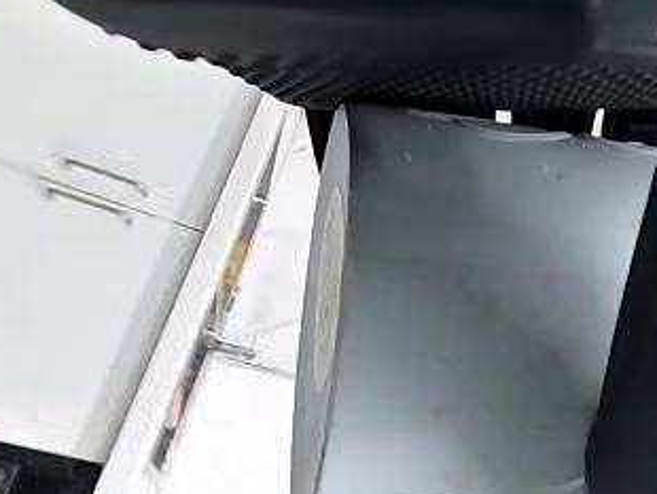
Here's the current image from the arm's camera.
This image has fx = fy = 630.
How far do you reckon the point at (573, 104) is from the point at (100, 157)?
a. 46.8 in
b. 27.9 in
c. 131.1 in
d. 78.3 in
a
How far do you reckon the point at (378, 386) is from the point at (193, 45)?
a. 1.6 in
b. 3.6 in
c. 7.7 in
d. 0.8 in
a
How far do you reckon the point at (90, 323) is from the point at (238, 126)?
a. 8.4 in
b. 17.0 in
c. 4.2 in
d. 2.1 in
b
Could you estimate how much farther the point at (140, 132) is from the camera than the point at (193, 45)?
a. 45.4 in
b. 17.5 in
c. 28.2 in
a
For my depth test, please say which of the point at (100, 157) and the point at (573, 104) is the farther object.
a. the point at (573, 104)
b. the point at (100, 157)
b
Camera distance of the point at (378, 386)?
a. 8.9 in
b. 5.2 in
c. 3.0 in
c
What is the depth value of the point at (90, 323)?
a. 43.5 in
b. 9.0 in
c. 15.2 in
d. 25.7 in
a
